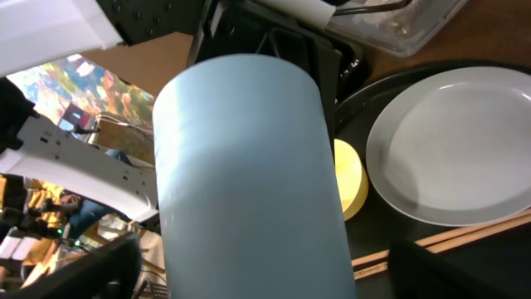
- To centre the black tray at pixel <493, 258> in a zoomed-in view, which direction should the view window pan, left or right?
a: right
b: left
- a: right
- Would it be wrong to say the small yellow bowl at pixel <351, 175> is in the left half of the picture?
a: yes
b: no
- a: yes
